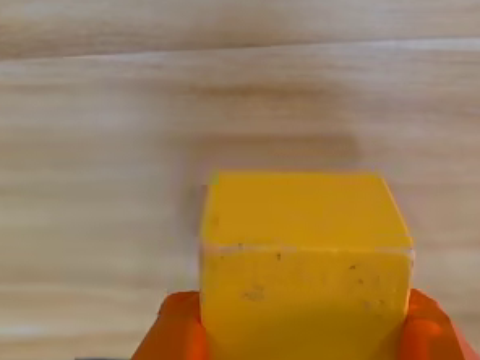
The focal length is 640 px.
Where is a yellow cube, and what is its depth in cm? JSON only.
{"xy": [305, 279], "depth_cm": 12.3}
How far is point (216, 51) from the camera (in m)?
0.146
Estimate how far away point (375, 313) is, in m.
0.127
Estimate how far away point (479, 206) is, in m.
0.169
